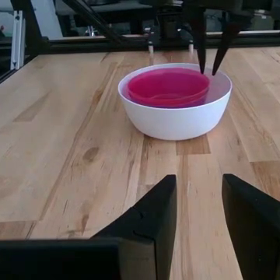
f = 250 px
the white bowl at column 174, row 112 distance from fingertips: 20.5 cm
